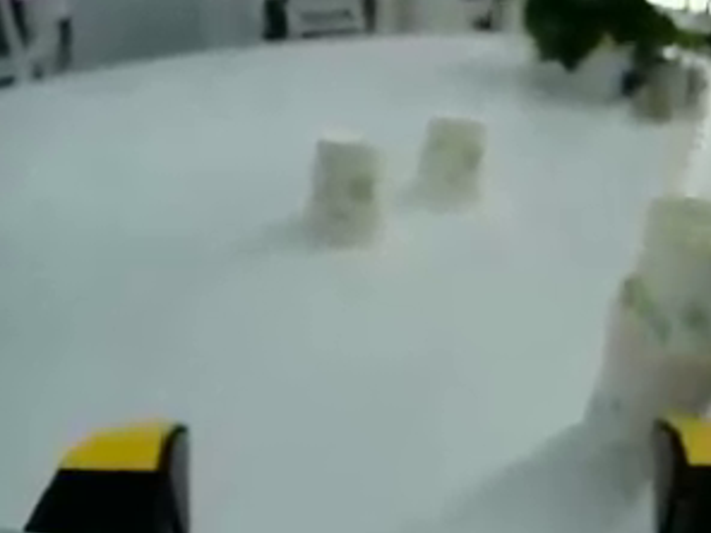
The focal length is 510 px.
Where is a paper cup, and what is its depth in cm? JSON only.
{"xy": [347, 166], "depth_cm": 38.8}
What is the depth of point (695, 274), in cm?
17.3
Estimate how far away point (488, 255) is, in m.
0.413
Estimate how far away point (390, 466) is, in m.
0.233
